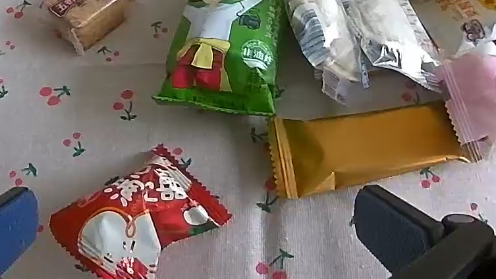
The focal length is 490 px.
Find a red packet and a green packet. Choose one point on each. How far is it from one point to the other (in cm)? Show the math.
Red packet: at (117, 230), depth ≈ 17.7 cm
Green packet: at (226, 37), depth ≈ 21.8 cm
Offset across the image ≈ 8.7 cm
Depth offset = 21.8 − 17.7 = 4.1 cm
Total distance = √(offset across the image² + depth offset²) = √(8.7² + 4.1²) = 9.6 cm
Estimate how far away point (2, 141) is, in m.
0.24
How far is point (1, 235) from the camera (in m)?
0.12
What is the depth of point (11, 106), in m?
0.25
